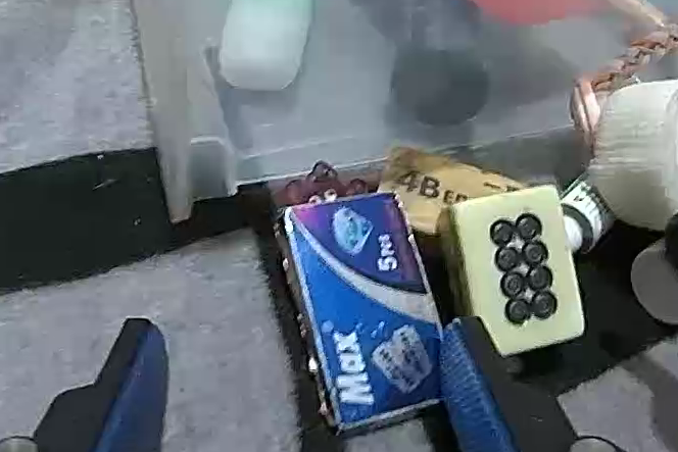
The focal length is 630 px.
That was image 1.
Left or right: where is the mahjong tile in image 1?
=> right
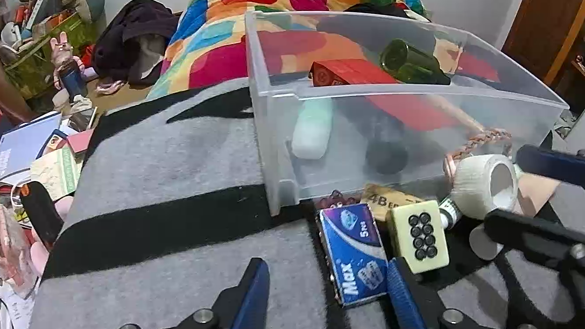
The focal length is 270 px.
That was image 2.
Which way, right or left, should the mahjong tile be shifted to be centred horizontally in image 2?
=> left
